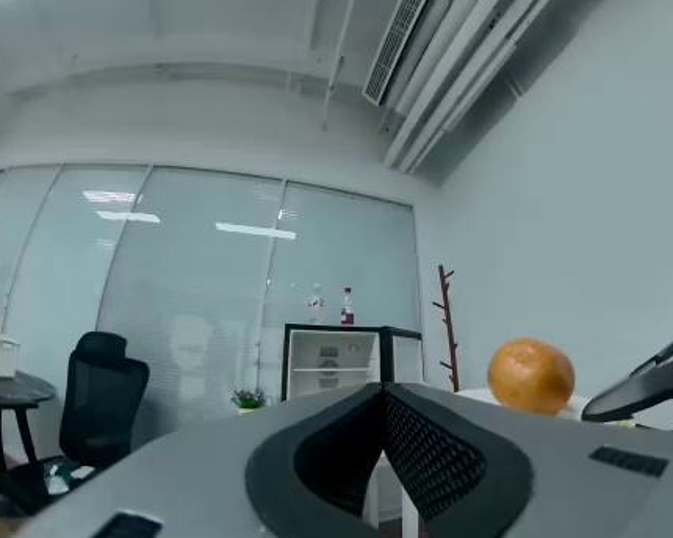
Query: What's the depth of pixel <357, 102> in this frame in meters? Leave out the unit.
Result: 2.11
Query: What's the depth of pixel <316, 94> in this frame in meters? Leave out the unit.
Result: 2.07
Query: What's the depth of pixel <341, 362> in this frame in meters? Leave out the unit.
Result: 1.07
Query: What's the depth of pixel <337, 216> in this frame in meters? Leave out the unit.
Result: 1.68
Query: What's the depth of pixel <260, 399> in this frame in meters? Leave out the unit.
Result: 1.15
